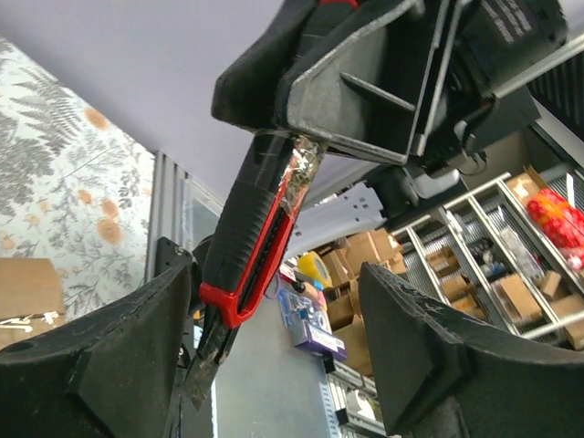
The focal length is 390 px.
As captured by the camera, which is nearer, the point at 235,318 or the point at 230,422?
the point at 235,318

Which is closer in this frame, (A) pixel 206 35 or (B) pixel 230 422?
(B) pixel 230 422

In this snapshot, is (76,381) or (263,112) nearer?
(76,381)

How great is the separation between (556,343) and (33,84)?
3.811m

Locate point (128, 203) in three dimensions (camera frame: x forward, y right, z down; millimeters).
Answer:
(591, -250, -23)

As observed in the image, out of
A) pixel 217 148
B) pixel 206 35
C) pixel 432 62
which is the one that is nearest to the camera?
pixel 432 62

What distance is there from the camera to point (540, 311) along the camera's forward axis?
125.48 inches

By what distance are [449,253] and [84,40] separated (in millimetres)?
3919

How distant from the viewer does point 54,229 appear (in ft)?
1.479

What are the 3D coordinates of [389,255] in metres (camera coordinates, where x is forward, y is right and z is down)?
(3.823, 0.937, 0.350)

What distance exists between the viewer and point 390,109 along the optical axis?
0.168 meters

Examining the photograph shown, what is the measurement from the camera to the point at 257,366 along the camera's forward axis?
26.28 inches

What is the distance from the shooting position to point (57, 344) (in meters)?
0.069

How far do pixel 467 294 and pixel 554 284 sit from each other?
2.284ft

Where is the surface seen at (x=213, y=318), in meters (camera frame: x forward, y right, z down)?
(0.123, -0.025, 0.032)

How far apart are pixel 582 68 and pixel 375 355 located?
420.2cm

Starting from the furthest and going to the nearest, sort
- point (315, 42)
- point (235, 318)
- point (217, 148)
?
point (217, 148)
point (315, 42)
point (235, 318)

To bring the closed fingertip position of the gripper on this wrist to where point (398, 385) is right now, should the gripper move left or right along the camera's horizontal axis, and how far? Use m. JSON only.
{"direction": "right", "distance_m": 0.033}

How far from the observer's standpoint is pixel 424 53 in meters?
0.165

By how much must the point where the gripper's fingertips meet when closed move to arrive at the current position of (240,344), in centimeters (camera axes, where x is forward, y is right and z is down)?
(50.6, -8.1, 19.1)

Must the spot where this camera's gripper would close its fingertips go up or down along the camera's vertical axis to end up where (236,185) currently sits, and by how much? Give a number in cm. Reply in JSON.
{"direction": "up", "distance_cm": 3.1}

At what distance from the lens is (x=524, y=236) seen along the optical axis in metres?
3.640

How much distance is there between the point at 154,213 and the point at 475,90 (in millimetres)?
519

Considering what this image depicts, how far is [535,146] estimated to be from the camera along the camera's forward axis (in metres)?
4.052

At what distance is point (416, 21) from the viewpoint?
16.3cm

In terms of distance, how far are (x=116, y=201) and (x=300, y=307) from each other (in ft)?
1.586

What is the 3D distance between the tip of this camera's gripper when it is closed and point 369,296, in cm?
3.6
